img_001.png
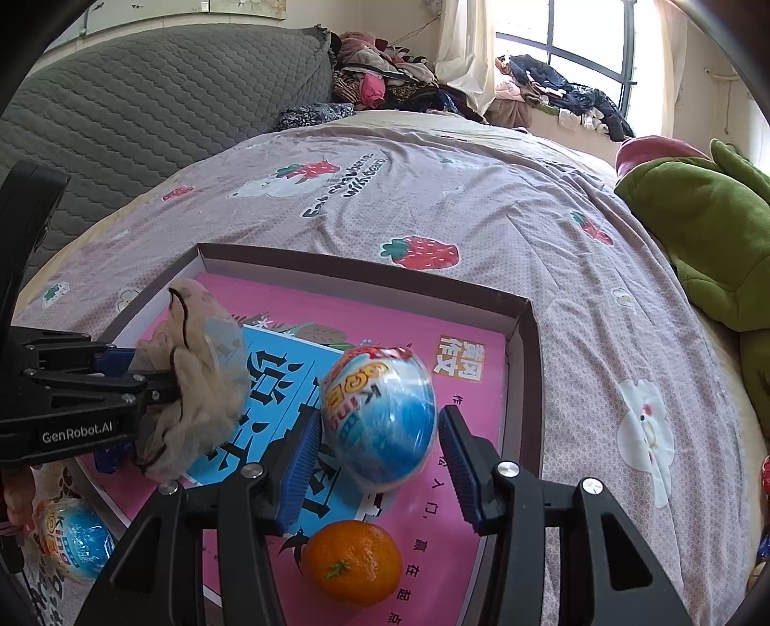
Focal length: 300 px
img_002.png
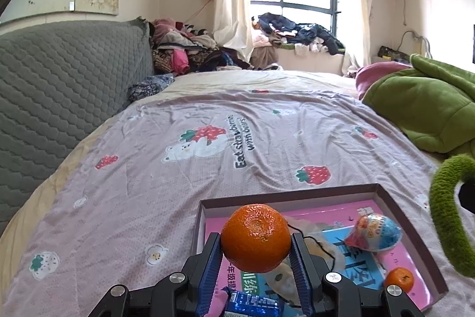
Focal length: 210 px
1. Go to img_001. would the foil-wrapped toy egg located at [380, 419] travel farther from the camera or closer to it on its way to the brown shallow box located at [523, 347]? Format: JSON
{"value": "farther"}
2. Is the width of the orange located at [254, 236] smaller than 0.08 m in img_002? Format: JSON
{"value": true}
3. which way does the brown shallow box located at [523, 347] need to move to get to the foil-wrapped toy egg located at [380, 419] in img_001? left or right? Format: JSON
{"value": "left"}
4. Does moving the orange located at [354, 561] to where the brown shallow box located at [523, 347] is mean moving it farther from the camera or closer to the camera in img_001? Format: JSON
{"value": "farther"}
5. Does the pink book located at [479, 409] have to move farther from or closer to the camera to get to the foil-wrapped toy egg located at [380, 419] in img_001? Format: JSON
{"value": "closer"}
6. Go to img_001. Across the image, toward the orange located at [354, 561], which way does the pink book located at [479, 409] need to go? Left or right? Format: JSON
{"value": "left"}
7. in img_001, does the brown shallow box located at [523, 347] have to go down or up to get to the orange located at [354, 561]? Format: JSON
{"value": "down"}
